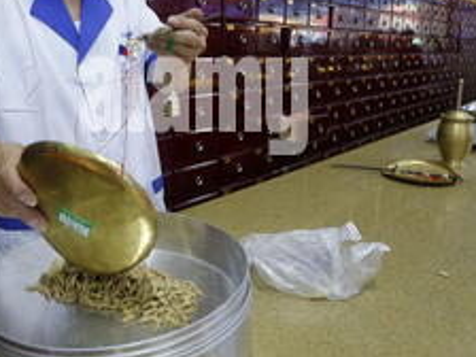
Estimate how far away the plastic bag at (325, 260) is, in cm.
82.7
